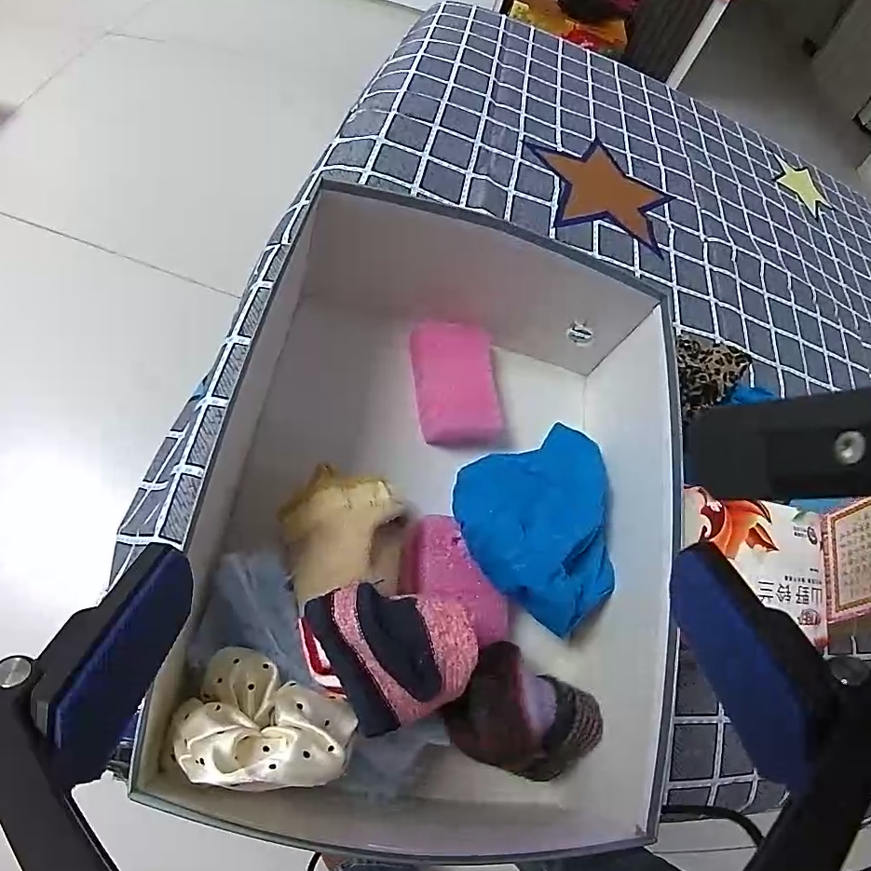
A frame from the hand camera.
Input: Of the blue cloth @ [529, 512] and the cream polka-dot scrunchie, which is physically wider? Answer in JSON.
Output: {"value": "blue cloth"}
Input: Is the pink sponge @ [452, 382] wider than a width of 1.2 inches? Answer in JSON.
Output: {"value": true}
Input: Using the wrist camera's axes, express the position of the pink sponge @ [452, 382] relative to the cream polka-dot scrunchie @ [250, 730] as left/right, up/down and forward/back distances. [inches] Use signs: + is left and down and forward. Answer in JSON.
Output: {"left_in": -3.0, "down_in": -4.8, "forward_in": 6.2}
Input: If someone dragged the blue cloth @ [529, 512] to the cream polka-dot scrunchie, would that drag bring the object closer to the camera or farther from it? Answer in JSON.
Output: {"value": "closer"}
Input: If the robot picked up the white box @ [374, 264] and set it down at the cream polka-dot scrunchie, would the object move farther from the camera or closer to the camera? Answer in JSON.
Output: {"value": "closer"}
Input: Which horizontal direction in the frame leads the blue cloth @ [529, 512] to the cream polka-dot scrunchie? Answer in JSON.
Output: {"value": "left"}
